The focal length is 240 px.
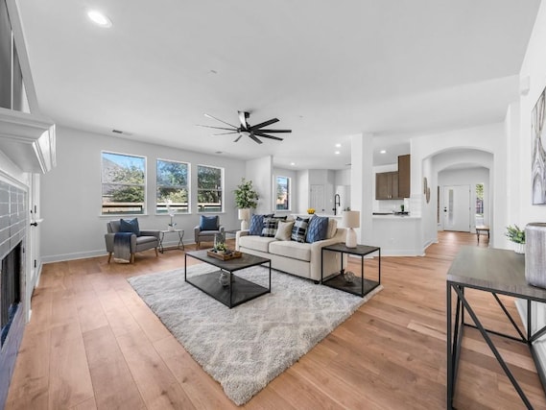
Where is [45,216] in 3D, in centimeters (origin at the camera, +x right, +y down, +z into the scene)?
(-423, 21, 472)

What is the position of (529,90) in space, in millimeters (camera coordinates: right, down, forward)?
(2231, -993, 1981)

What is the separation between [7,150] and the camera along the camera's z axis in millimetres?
1372

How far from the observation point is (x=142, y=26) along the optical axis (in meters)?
2.08

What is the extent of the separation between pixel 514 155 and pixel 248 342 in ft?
13.0

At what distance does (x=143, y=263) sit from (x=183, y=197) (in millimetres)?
2489

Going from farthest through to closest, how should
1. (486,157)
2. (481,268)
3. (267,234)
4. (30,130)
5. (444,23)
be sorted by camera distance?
(486,157) > (267,234) > (444,23) > (481,268) > (30,130)

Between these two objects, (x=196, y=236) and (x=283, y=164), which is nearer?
(x=196, y=236)

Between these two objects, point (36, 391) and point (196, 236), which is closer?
point (36, 391)

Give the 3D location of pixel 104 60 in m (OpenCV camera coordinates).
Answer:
(-1.73, -1.50, 2.57)

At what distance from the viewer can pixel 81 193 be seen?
16.6 feet

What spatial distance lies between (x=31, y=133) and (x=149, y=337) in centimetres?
174

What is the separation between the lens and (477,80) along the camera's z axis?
2.73 metres

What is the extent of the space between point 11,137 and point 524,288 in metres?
2.40

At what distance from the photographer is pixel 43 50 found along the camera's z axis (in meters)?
2.43

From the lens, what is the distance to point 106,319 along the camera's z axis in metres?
2.45

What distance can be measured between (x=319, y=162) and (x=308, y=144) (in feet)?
9.02

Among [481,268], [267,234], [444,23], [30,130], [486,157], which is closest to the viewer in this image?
[30,130]

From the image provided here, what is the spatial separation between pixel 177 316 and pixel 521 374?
108 inches

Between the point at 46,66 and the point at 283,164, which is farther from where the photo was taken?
the point at 283,164

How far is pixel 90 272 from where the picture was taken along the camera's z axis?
4.06 m

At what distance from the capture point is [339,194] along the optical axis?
9.78 meters

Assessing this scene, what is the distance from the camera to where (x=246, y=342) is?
1.95 m
